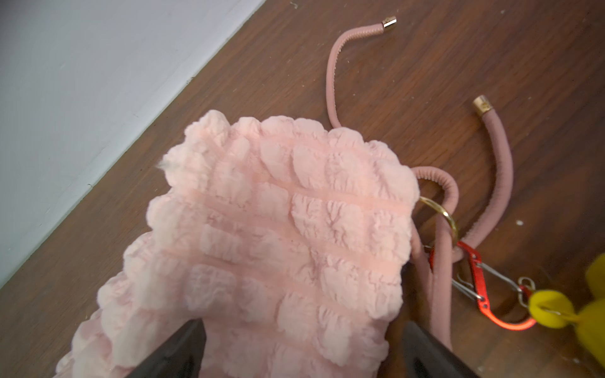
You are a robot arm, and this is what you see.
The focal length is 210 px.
Operator: Estimate the camera's range to the bag at column 278, row 213. Report lengths in inches. Roughly is fine. Tell me briefly.
Robot: Looks like 4 in.
Operator: left or right of the gripper, the bag at column 278, row 213? Answer in a sentence.
Robot: For the bag at column 278, row 213, it's left.
